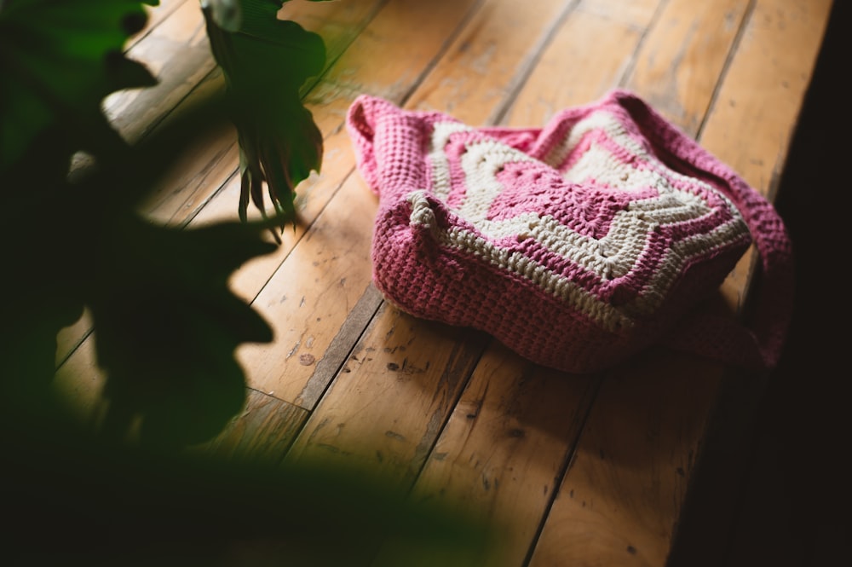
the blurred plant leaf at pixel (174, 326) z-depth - 0.535m
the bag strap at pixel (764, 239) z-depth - 0.988m
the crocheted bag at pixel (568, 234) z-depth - 0.885m
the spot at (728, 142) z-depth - 1.106m
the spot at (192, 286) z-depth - 0.530m
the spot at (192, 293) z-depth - 0.530m
